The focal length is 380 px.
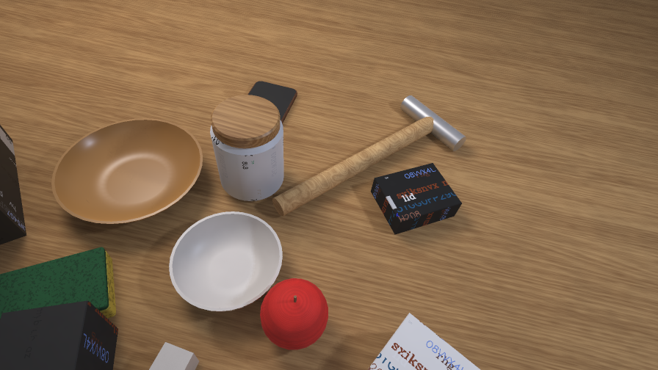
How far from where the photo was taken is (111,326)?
0.352 m

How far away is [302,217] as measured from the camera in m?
0.467

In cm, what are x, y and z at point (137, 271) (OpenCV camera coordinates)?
(-20.5, 9.2, 40.6)

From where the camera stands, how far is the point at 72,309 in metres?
0.306

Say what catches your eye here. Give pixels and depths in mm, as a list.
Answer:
- hammer [372,155]: 510 mm
- jar [248,147]: 400 mm
- bowl [127,171]: 483 mm
- box [414,197]: 463 mm

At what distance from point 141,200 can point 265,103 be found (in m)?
0.192

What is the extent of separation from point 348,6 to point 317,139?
411mm

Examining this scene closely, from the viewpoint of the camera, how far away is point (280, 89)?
0.605 metres

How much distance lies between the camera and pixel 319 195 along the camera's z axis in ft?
1.572

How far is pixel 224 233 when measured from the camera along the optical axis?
1.418ft

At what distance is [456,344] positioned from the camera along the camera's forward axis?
0.387 metres

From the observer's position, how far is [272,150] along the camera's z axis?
0.418 m

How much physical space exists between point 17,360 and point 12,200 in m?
0.216

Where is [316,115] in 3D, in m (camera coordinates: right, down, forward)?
(-0.019, -0.107, 0.586)

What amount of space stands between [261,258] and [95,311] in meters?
0.160

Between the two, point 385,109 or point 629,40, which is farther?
point 629,40

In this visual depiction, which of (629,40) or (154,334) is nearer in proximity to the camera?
(154,334)

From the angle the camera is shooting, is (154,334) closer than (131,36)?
Yes
